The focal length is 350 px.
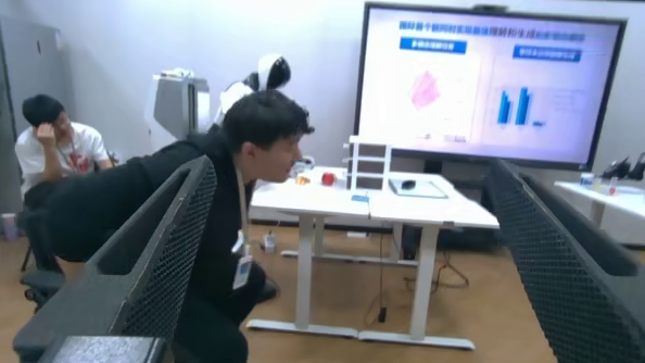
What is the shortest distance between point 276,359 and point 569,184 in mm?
2368

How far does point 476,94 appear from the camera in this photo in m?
2.762

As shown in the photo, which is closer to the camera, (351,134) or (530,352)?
(530,352)

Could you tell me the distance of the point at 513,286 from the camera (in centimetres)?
246.9

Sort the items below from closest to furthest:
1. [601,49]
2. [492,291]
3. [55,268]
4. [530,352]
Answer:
[55,268] < [530,352] < [492,291] < [601,49]

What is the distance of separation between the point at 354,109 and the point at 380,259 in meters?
1.338

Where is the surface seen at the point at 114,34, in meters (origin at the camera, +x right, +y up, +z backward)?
(-1.884, 1.334, -3.194)

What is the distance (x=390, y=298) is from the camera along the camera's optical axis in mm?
2246

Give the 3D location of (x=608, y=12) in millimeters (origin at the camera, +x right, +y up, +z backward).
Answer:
(2212, 1304, -2690)

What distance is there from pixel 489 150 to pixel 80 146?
3.066m

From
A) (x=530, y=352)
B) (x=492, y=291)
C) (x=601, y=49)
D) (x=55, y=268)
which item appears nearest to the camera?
(x=55, y=268)

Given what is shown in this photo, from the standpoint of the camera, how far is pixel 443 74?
9.022ft

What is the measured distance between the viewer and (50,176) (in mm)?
2208

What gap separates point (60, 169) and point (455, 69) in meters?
2.857

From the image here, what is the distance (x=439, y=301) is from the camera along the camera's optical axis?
7.311 feet

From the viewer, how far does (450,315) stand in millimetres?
2083

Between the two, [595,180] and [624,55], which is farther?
[624,55]

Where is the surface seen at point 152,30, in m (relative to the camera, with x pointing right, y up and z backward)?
(-1.522, 1.348, -3.162)

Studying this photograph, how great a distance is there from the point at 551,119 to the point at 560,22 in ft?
2.324

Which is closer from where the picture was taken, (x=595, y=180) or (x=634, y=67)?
(x=595, y=180)

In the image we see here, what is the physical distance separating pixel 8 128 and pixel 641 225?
553.0cm

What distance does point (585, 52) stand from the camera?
261.8 cm

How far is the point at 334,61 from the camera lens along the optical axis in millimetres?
3107
